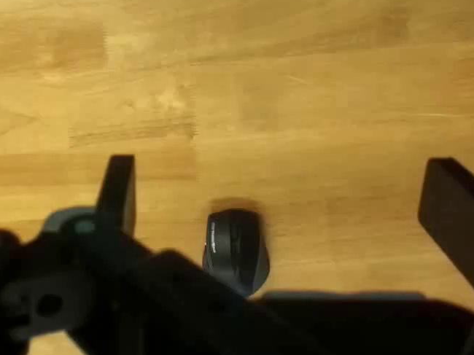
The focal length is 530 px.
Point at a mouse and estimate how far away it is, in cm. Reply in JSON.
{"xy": [235, 259], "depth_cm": 54.7}
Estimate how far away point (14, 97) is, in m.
0.564
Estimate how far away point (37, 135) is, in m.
0.571
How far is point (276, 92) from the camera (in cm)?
54.2
